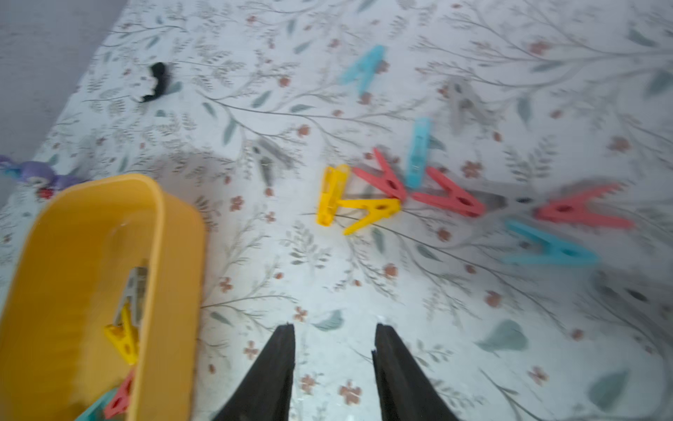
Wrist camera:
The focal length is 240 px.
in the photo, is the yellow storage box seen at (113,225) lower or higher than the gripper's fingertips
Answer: Higher.
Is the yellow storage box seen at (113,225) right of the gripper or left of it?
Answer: Left.
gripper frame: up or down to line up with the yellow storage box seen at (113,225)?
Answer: Down.
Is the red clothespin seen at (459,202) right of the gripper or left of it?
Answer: Right.
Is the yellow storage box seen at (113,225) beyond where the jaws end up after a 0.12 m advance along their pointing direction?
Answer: Yes.
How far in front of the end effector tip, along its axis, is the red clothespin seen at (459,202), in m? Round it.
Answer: ~0.11 m.
